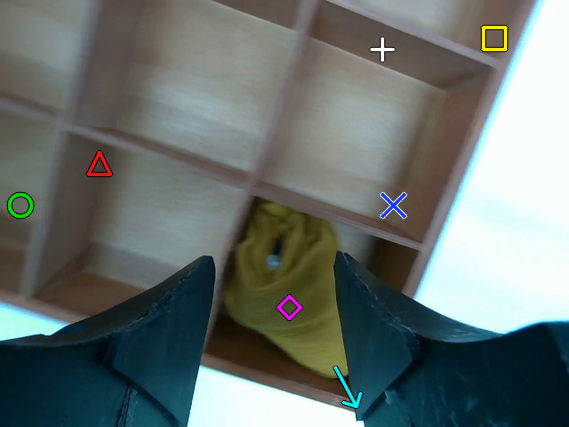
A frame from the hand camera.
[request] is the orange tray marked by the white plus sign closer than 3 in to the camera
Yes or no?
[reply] No
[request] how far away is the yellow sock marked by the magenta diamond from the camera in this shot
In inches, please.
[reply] 6.4 in
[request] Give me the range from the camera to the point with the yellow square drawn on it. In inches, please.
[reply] 6.4 in
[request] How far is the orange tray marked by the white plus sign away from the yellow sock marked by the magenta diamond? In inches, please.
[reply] 5.2 in
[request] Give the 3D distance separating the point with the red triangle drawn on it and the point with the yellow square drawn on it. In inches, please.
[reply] 8.1 in
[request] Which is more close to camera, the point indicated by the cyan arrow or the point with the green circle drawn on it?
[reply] The point indicated by the cyan arrow
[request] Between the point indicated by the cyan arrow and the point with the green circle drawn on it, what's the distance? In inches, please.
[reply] 8.1 in
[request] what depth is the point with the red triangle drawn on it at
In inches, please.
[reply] 7.3 in
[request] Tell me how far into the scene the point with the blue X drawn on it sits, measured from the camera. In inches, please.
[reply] 8.1 in
